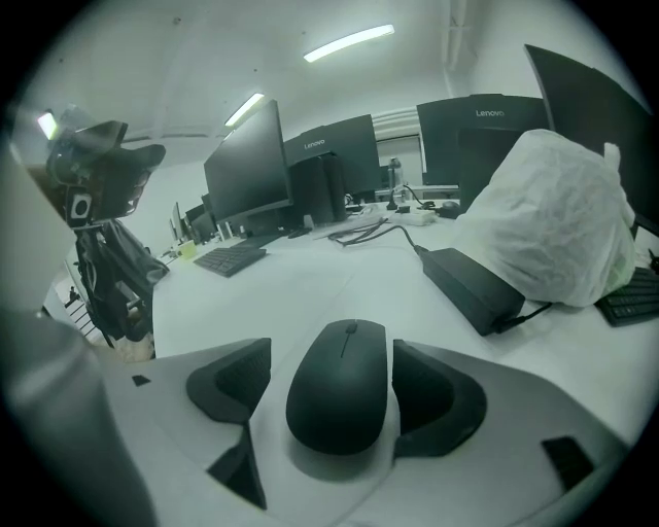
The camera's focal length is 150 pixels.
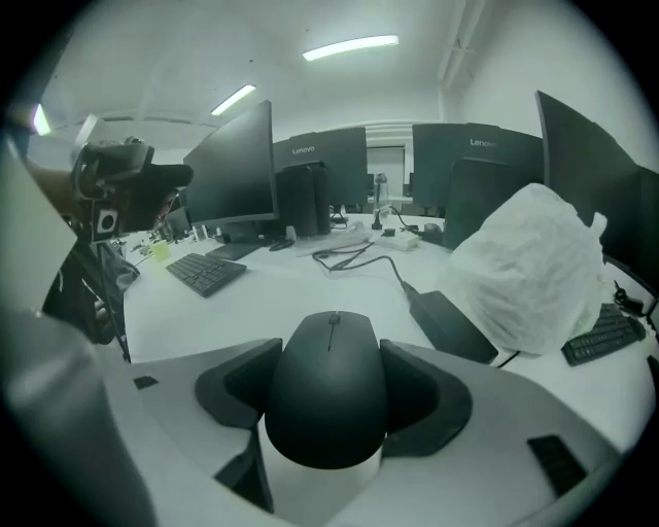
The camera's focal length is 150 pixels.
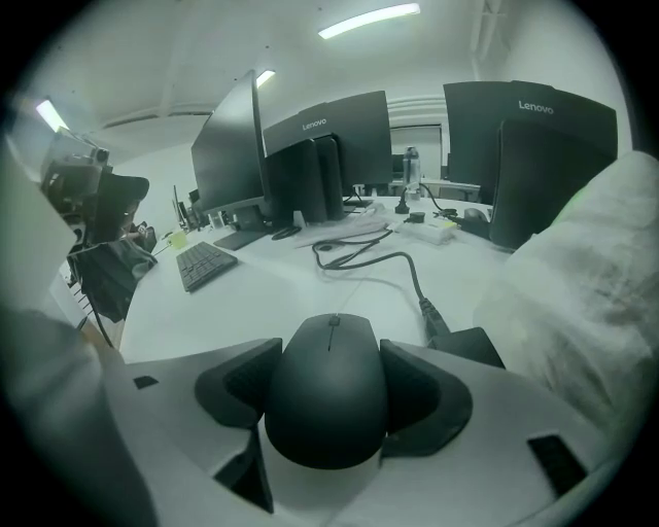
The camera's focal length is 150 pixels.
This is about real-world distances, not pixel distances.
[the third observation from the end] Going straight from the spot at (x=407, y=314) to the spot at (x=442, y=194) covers 286 cm.
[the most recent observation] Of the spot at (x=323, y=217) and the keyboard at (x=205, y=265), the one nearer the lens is the keyboard at (x=205, y=265).
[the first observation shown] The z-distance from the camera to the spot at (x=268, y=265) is 35 cm.
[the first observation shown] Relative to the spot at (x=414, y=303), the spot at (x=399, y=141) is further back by 235 cm.
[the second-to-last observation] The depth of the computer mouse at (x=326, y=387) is 7 cm.
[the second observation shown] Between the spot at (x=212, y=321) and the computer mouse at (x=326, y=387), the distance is 25 cm.
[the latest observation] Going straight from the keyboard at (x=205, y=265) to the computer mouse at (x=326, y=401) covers 41 cm.
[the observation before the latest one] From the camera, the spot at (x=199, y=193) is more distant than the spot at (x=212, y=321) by 25 cm.
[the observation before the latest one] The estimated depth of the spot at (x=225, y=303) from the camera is 27 cm.
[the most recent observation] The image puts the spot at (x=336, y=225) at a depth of 45 cm.
